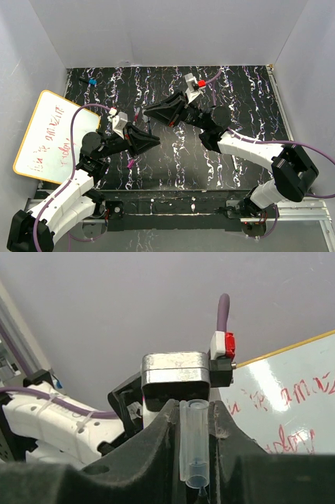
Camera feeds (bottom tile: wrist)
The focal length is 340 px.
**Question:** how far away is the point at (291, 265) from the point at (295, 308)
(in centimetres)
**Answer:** Approximately 7.8 cm.

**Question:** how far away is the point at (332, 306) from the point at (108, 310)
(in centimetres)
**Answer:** Approximately 43.3 cm.

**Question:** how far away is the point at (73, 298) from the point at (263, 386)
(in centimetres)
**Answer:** Approximately 40.9 cm.

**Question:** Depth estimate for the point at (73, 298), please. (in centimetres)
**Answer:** Approximately 69.0 cm.

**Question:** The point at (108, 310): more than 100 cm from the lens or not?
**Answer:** Nope.

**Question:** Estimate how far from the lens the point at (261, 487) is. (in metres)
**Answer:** Approximately 0.032 m.

